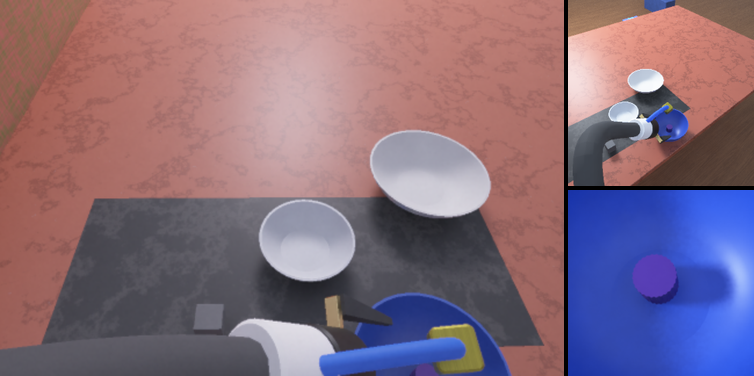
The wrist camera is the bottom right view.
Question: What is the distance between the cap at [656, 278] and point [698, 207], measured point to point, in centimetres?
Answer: 6

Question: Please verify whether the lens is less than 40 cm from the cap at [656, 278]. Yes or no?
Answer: yes

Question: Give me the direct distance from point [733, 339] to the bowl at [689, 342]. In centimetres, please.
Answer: 3

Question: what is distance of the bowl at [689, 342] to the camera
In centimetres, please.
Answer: 18

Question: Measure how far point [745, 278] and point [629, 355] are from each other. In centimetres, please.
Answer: 9

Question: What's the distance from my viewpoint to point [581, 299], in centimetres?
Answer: 18

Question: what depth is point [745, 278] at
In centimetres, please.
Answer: 17

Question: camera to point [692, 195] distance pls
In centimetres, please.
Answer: 18

